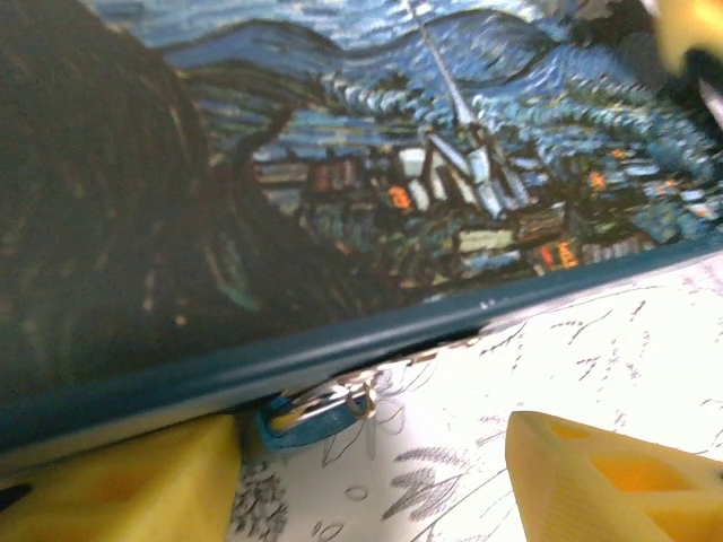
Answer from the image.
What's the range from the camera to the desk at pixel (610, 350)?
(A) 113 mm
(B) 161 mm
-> B
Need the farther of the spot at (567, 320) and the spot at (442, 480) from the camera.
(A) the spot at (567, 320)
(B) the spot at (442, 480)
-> A
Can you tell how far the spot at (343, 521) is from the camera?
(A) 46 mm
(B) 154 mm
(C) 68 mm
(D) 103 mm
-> D
